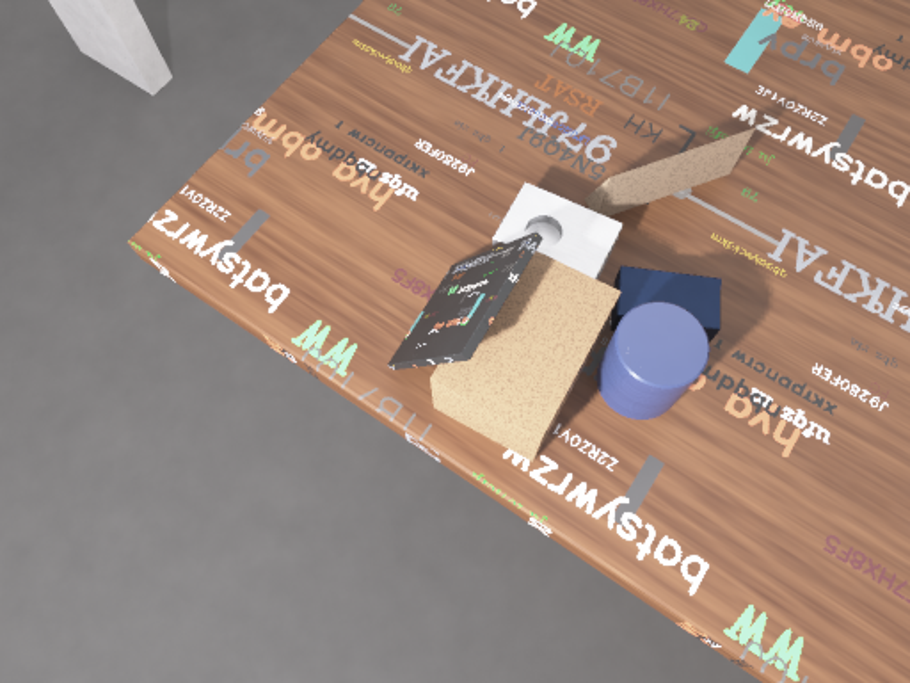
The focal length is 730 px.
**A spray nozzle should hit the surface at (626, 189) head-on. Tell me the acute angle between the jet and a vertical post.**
90°

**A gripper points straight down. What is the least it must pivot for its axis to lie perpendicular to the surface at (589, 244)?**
0°

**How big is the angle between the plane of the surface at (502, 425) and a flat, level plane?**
89°

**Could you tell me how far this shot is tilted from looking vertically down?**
22°

